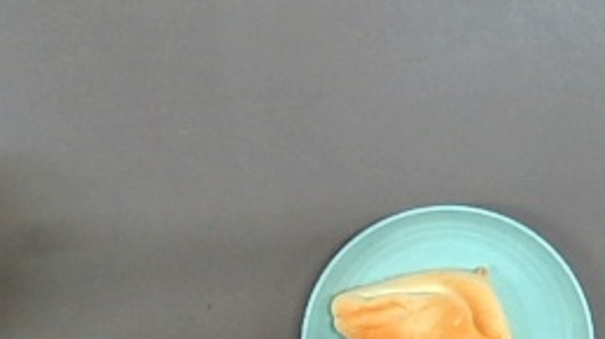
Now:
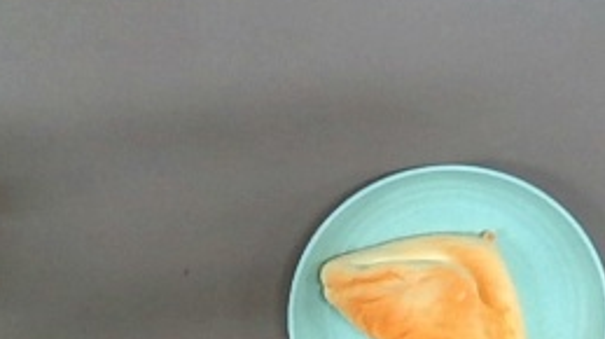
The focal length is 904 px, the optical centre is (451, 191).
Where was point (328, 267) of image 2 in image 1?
[337, 300]
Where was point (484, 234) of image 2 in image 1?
[478, 270]
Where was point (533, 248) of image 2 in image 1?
[522, 282]
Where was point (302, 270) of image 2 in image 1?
[314, 304]
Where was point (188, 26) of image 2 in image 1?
[217, 86]
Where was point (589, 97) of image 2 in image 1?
[570, 146]
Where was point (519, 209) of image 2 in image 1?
[509, 246]
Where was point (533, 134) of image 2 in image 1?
[521, 179]
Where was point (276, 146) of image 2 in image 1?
[292, 191]
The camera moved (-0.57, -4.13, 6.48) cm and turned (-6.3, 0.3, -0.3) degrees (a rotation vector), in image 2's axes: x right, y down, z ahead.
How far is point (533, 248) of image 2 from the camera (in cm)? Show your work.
Match in image 1: (522, 282)
Lens distortion: small
Without the rotation = (522, 282) rotated by (6.3, -0.3, 0.3) degrees = (517, 183)
Shift in y = 183 − 248 = -65 px
Pixels from centre = 183 − 191 = -8 px
Depth = (focal length × move down − pixels from centre × move ahead) / shift = (904 × (-4.13) − (-8) × 6.48) / (-65) = (-3733.52 − (-51.84)) / (-65) = -3681.68 / (-65) = 56.6 cm
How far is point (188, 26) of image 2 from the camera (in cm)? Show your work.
Match in image 1: (217, 86)
Lens distortion: small
Without the rotation = (217, 86) rotated by (6.3, -0.3, 0.3) degrees = (208, -18)
Shift in y = -18 − 26 = -44 px
Pixels from centre = -18 − 191 = -209 px
Depth = (focal length × move down − pixels from centre × move ahead) / shift = (904 × (-4.13) − (-209) × 6.48) / (-44) = (-3733.52 − (-1354.32)) / (-44) = -2379.2 / (-44) = 54.1 cm
